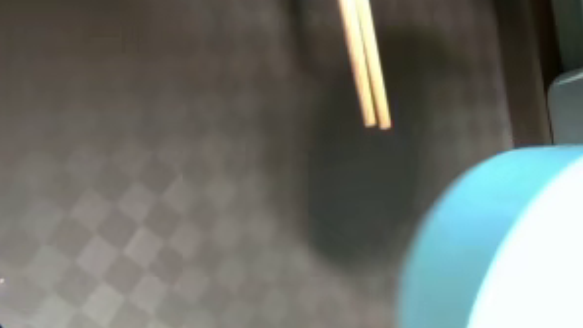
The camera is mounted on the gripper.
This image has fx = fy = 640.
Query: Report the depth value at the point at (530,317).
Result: 22.8 centimetres
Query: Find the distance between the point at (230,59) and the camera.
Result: 27.3 centimetres
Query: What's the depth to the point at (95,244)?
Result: 24.1 centimetres
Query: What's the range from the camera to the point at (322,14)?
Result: 29.8 centimetres
